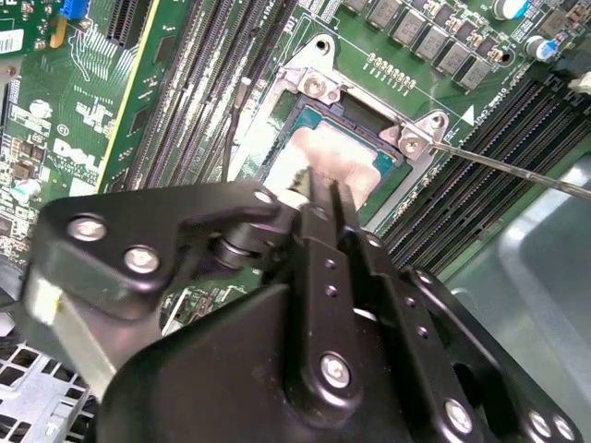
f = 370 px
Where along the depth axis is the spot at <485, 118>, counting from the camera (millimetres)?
150 millimetres
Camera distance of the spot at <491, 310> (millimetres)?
164 millimetres
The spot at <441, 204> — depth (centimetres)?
17.0 centimetres
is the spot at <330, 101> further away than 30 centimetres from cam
No
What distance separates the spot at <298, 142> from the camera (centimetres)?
15.3 centimetres
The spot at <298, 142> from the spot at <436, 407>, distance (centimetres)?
11.1 centimetres
